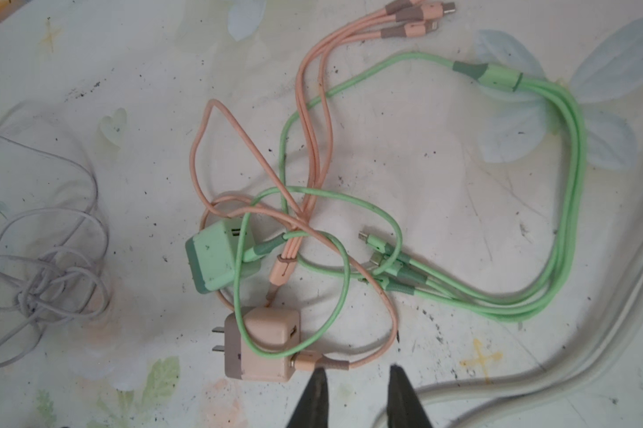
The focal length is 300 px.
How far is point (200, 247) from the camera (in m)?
0.215
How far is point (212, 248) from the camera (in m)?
0.210
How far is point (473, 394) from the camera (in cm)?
18.4
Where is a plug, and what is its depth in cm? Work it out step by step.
Position in the image: (210, 248)
Opposite edges: (207, 227), (232, 279)
Apparent span = sqrt((232 - 207)^2 + (279 - 227)^2) = 58 px
Actual span: about 4.0 cm
Distance = focal length * actual span / apparent span = 300 * 4.0 / 58 = 20.7 cm
